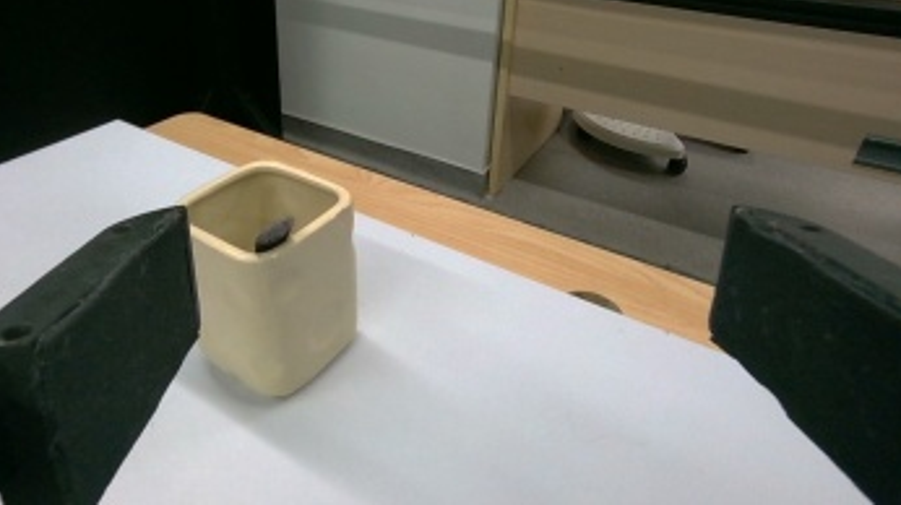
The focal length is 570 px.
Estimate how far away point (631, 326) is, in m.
0.378
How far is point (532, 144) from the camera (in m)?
1.870
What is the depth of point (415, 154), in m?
1.755
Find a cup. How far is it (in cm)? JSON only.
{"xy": [277, 277], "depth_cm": 27.4}
